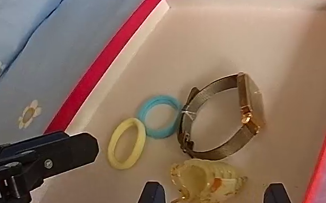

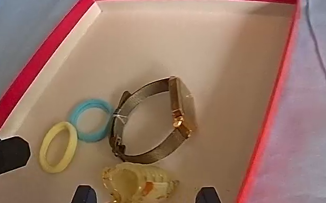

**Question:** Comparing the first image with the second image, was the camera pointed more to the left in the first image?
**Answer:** yes

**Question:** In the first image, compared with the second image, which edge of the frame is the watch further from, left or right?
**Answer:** left

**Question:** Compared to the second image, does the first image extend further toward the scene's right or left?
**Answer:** left

